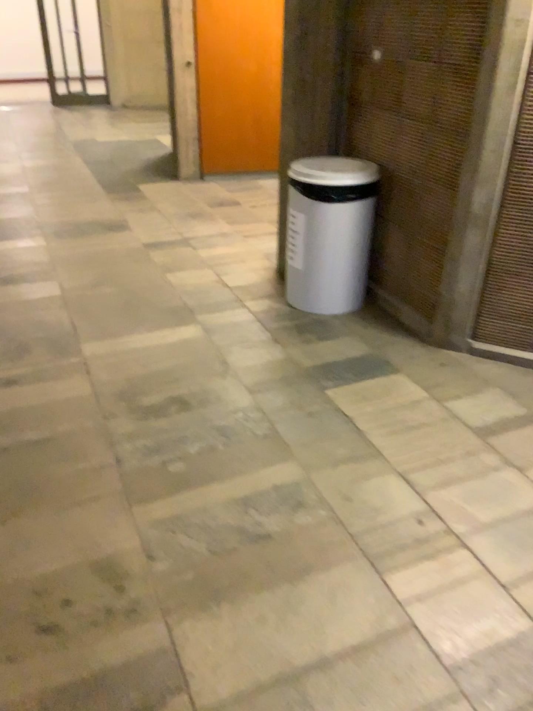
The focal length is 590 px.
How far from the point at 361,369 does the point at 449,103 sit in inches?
47.8

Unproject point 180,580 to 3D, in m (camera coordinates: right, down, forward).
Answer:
(-0.24, 0.66, 1.68)

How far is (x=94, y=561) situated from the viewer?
68.4 inches

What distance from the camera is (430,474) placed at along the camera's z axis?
2.08 metres

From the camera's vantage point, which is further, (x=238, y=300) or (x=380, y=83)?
(x=238, y=300)

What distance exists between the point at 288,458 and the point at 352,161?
5.80 ft

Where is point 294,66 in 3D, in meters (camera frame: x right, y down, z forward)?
(0.15, -1.48, 3.13)

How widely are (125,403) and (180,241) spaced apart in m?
2.02

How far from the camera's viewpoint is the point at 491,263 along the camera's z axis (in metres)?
2.57

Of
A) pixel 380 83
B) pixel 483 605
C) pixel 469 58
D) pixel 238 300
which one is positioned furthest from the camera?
pixel 238 300

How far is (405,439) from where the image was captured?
2.26 m

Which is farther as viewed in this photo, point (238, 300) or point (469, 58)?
point (238, 300)

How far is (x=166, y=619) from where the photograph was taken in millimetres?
1570

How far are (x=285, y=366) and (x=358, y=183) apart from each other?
0.95m

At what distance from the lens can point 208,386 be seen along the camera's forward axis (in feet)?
8.44

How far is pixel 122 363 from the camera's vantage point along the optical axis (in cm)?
273

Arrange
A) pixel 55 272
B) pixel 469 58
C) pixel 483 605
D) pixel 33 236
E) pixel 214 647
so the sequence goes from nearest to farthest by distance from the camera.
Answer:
pixel 214 647 → pixel 483 605 → pixel 469 58 → pixel 55 272 → pixel 33 236

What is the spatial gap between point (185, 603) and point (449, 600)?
2.37 ft

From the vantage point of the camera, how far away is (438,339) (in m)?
2.86

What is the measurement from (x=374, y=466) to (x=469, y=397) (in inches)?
25.6

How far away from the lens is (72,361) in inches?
108

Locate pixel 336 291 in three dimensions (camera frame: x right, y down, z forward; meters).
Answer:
(0.36, -0.29, 3.07)

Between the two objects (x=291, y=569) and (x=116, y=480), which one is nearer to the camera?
(x=291, y=569)
